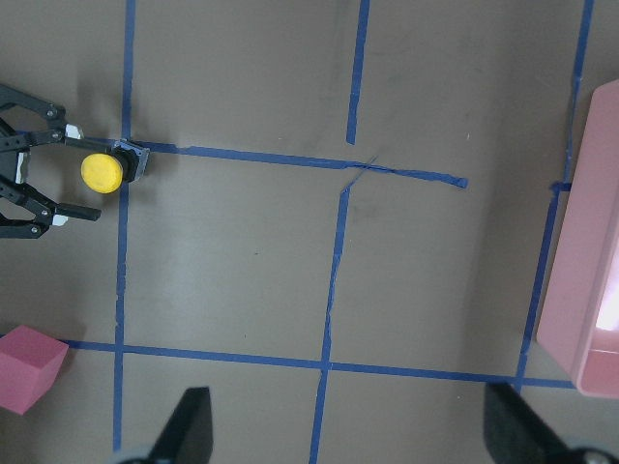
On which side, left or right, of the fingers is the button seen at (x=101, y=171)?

Left.

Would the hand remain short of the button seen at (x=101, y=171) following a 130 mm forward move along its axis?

Yes.

